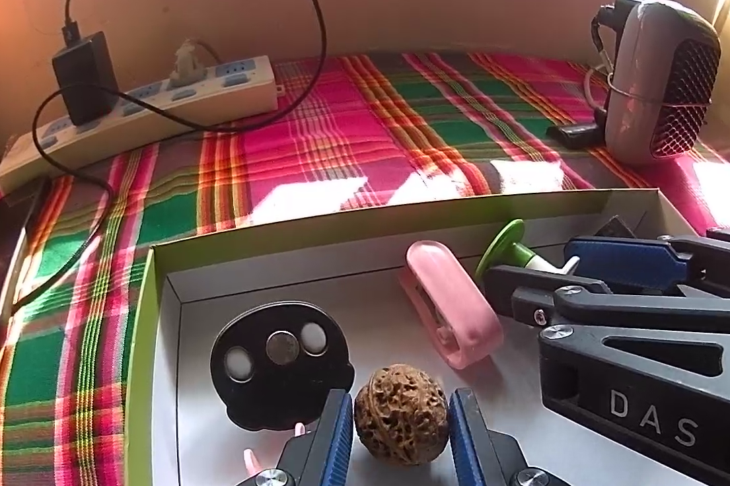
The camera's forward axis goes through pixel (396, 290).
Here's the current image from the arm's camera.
I need the 3D location of the pink clip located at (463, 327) in the camera's coordinate frame (x forward, y right, z up). What is it in inches? -> (5.3, 0.9, -0.4)
Write the position of the walnut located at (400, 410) relative to the camera as x, y, z, in inches, using the axes x forward, y right, z up. -> (4.3, 0.0, -1.2)
